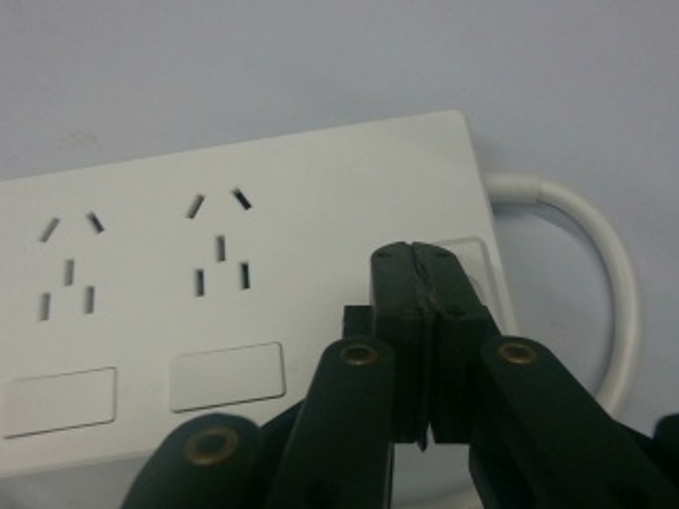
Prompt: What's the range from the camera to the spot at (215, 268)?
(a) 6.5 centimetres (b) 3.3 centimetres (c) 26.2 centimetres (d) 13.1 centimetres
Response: d

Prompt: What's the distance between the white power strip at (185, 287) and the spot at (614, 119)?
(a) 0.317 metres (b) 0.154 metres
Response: b

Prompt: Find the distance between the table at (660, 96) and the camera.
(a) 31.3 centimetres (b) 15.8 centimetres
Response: b

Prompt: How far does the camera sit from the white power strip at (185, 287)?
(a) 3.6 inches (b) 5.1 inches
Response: b

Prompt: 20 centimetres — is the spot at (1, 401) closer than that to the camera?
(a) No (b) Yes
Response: b

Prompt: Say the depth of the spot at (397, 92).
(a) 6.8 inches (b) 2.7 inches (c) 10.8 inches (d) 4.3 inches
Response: a

